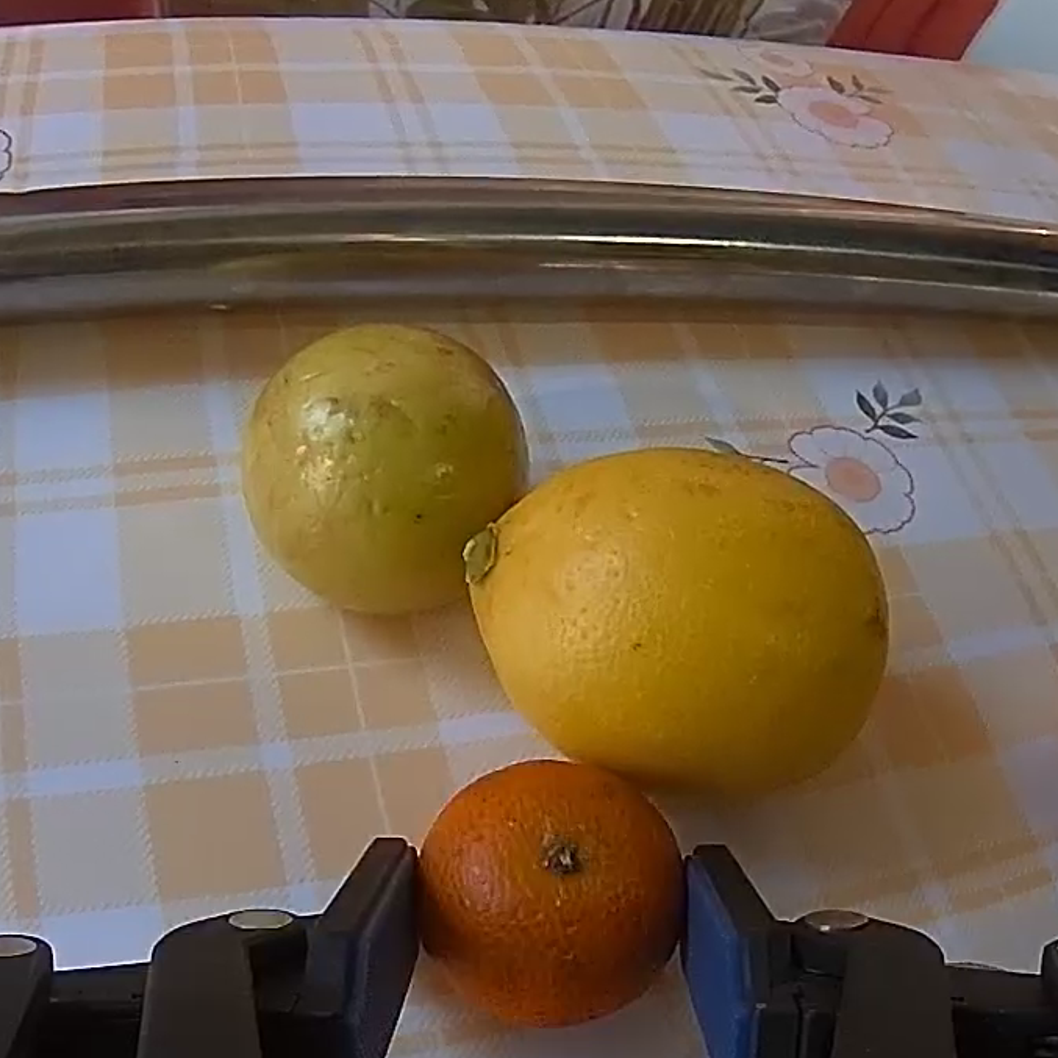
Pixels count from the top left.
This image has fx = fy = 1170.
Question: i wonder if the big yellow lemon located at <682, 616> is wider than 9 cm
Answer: Nope.

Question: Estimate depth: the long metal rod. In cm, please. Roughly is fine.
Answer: 21 cm.

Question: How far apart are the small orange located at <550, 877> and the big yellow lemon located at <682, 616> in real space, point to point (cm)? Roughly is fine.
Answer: 4 cm.

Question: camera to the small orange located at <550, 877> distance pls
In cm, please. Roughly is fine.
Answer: 14 cm.

